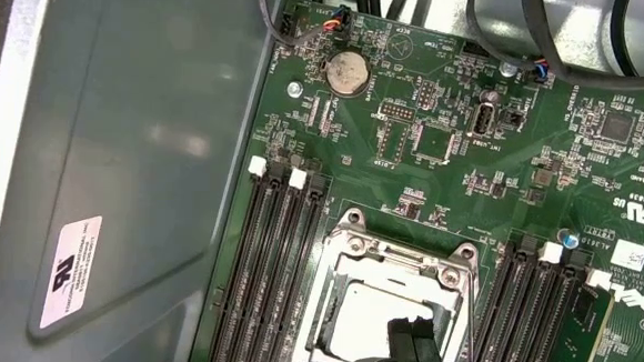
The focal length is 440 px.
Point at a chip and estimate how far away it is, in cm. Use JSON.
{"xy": [616, 128], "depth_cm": 19.2}
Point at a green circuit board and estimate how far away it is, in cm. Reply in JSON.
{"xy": [564, 156], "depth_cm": 19.6}
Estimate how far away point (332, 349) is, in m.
0.213
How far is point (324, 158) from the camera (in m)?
0.218
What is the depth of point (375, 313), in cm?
20.8
